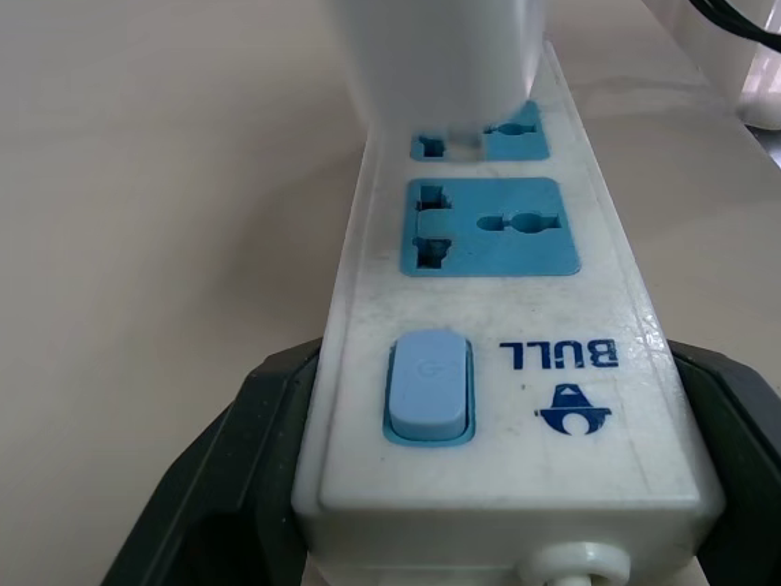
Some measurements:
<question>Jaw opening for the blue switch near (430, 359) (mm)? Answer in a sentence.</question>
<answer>The real width of the blue switch near (430, 359) is roughly 12 millimeters.</answer>
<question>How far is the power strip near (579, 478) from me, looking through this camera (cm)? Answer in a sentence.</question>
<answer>Measured from the camera, the power strip near (579, 478) is 7 centimeters away.</answer>
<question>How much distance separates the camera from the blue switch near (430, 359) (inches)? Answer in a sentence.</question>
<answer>The distance from the camera to the blue switch near (430, 359) is 3 inches.</answer>
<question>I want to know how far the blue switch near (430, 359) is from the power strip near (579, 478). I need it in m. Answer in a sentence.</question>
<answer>The straight-line distance between the blue switch near (430, 359) and the power strip near (579, 478) is 0.03 meters.</answer>
